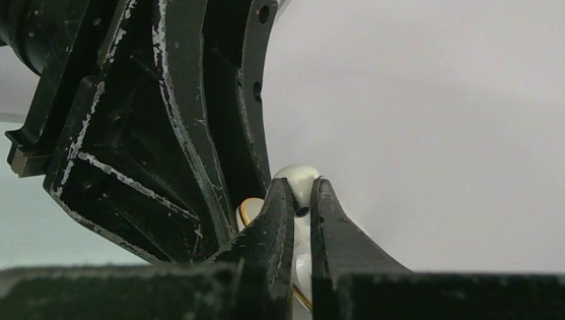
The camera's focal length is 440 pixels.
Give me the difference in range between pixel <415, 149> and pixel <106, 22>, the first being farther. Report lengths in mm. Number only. 474
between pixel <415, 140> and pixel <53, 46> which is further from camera pixel <415, 140>
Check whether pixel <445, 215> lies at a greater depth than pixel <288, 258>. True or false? true
